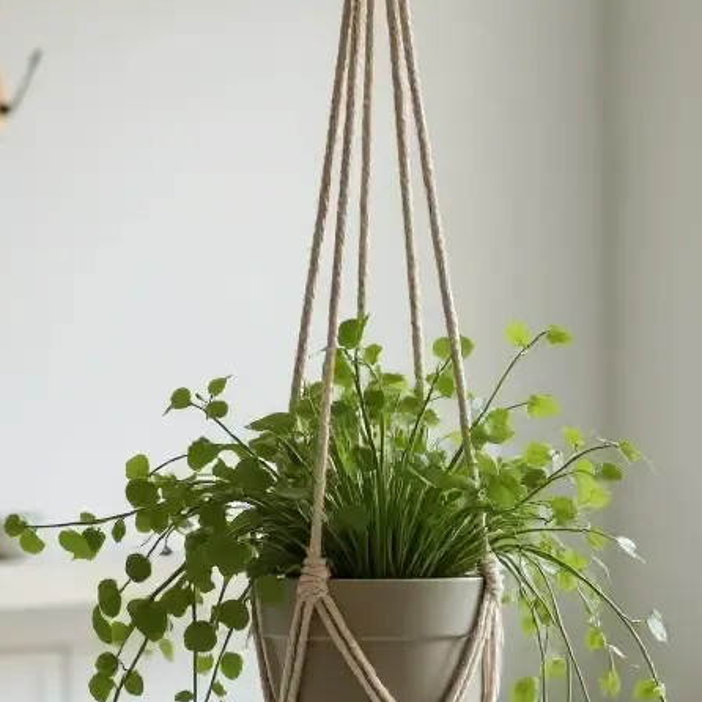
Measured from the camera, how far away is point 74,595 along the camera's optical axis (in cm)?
266

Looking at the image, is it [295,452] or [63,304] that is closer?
[295,452]

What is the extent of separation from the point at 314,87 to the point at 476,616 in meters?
1.56

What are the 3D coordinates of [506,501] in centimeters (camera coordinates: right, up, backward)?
(10, -10, -170)

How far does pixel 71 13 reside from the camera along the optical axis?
9.60 feet

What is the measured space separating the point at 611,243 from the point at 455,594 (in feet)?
5.96

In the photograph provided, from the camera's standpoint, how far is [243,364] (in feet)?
10.0

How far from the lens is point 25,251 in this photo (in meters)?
2.88

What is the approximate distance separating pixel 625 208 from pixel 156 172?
0.71 meters

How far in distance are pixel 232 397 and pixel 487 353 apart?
390 millimetres

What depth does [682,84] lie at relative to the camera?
3.34m

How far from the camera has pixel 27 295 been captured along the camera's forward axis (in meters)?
2.88

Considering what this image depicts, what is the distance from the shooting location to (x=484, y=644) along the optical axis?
167 centimetres

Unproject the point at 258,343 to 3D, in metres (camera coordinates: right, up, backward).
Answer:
(-0.11, 0.01, -3.08)

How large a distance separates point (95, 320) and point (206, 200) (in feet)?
0.68

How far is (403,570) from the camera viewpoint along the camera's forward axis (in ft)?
5.51

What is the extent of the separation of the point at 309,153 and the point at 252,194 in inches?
4.0

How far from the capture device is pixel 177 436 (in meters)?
3.00

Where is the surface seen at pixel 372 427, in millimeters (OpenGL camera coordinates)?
(14, -50, -1735)

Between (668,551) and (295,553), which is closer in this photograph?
(295,553)

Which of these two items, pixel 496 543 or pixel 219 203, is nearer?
pixel 496 543
